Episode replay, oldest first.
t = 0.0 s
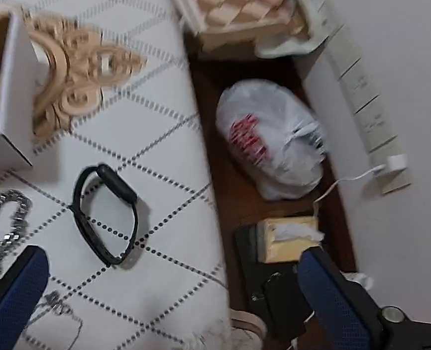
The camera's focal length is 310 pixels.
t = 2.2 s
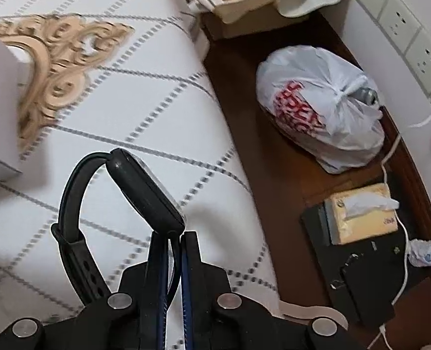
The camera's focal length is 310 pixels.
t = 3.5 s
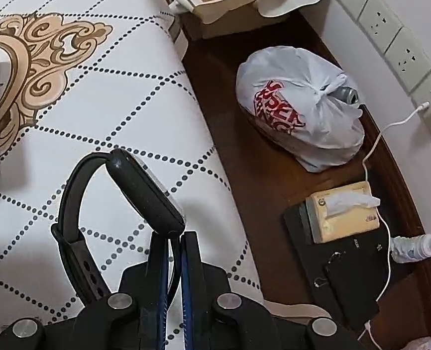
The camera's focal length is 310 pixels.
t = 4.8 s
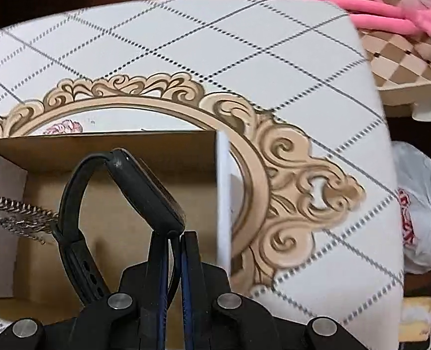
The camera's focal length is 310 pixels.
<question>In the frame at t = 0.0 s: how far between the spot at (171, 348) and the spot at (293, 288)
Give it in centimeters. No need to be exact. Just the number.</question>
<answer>52</answer>
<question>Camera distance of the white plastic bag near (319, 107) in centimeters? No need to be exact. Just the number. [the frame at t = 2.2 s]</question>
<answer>49</answer>
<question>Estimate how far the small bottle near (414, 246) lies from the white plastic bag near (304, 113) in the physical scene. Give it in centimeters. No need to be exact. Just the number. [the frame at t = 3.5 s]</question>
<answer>34</answer>
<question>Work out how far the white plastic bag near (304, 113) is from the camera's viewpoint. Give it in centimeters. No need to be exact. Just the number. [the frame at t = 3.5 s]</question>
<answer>50</answer>
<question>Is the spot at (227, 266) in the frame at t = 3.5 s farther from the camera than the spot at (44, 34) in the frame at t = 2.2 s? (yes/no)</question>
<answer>no</answer>
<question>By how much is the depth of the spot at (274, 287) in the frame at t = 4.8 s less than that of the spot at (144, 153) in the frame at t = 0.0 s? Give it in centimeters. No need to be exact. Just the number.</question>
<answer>5</answer>
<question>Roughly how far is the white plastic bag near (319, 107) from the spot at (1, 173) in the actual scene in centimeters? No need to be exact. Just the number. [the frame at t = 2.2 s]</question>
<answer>46</answer>
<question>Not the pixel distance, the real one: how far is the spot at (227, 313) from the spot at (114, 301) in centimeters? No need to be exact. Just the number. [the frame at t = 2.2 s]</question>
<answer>3</answer>
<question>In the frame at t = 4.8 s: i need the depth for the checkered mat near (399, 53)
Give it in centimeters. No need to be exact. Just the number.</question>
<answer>53</answer>
